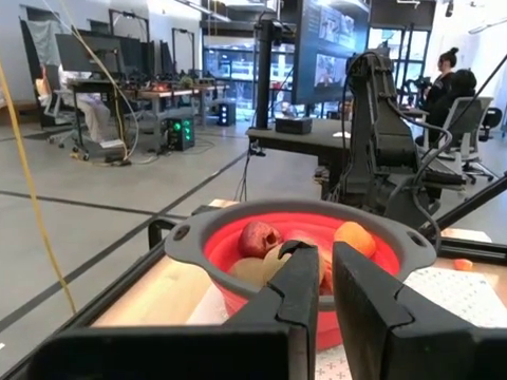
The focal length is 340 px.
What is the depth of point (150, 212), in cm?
286.2
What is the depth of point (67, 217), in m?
2.677
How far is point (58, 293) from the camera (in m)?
1.804
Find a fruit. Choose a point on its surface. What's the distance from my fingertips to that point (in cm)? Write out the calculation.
Where the fingertips would meet: pixel (323, 253), depth ≈ 11.0 cm
Fruit: pixel (261, 236), depth ≈ 33.3 cm
Ahead = object depth - fingertip depth = 33.3 - 11.0 = 22.3 cm
Right of the fingertips ≈ -3.9 cm
Down from the fingertips ≈ 2.3 cm
Straight-line distance = √(ahead² + right² + down²) = √(22.3² + (-3.9)² + 2.3²) = 22.8 cm
